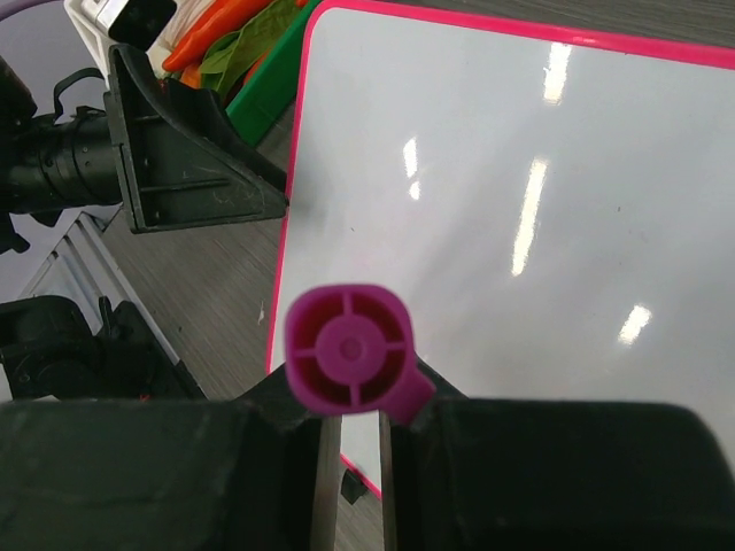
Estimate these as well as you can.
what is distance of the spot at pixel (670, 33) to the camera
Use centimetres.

It's roughly 34.3 centimetres from the lens.

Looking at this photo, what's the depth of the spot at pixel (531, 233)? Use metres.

It's roughly 0.198 metres from the lens.

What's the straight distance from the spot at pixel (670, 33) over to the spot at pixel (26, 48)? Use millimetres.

About 655 millimetres apart.

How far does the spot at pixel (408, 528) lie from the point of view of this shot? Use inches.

2.5 inches, roughly.

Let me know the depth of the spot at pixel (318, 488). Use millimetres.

62 millimetres, roughly.

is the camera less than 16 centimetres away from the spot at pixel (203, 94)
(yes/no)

No

